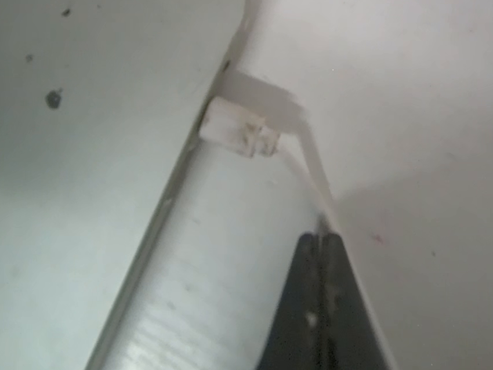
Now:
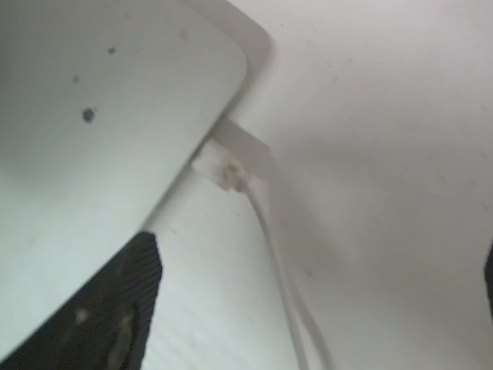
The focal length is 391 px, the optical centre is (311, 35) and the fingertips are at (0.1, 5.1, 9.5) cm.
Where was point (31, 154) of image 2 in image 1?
[7, 159]
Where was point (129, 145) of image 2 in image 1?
[114, 126]
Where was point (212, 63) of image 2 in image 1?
[199, 2]
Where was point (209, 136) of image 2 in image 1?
[213, 94]
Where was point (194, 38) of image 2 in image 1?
out of view
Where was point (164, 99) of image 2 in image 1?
[145, 59]
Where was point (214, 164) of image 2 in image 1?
[228, 128]
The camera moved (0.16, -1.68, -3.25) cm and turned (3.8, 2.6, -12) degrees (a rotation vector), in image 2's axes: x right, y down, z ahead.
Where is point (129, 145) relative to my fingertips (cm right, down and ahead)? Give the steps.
In image 1: (114, 126)
Lens distortion: small
Without the rotation = (114, 126) rotated by (-3.8, -2.6, 12) degrees = (70, 109)
Disparity in x = 70 - 129 = -59 px
Pixels from centre = 70 - 311 = -241 px
Depth = (focal length * move right - pixels from centre * move ahead) / disparity = (391 * 0.16 - (-241) * (-3.25)) / (-59) = (62.56 - 783.25) / (-59) = -720.69 / (-59) = 12.2 cm
Right of the camera: about -5.7 cm
Down from the camera: about 3.2 cm
From the fingertips = (right, down, depth) - fingertips = (-5.7, 3.2, 12.2) - (0.1, 5.1, 9.5) = (-5.8, -1.9, 2.7) cm
If I closed now, would that point be between the fingertips? no
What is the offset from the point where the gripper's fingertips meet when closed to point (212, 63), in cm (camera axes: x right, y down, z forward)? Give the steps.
In image 1: (199, 2)
Lens distortion: small
Without the rotation = (199, 2) rotated by (-3.8, -2.6, 12) degrees = (187, 3)
Disparity in y = 3 - 63 = -60 px
Pixels from centre = 3 - 35 = -32 px
Depth = (focal length * move down - pixels from centre * move ahead) / disparity = (391 * (-1.68) - (-32) * (-3.25)) / (-60) = (-656.88 - 104) / (-60) = -760.88 / (-60) = 12.7 cm
Right of the camera = (x - centre x) * depth / focal length = (212 - 311) * 12.7 / 391 = -3.2 cm
Down from the camera = (y - centre y) * depth / focal length = (63 - 35) * 12.7 / 391 = 0.9 cm
From the fingertips = (right, down, depth) - fingertips = (-3.2, 0.9, 12.7) - (0.1, 5.1, 9.5) = (-3.3, -4.2, 3.2) cm
If I closed now, would that point be between the fingertips? no
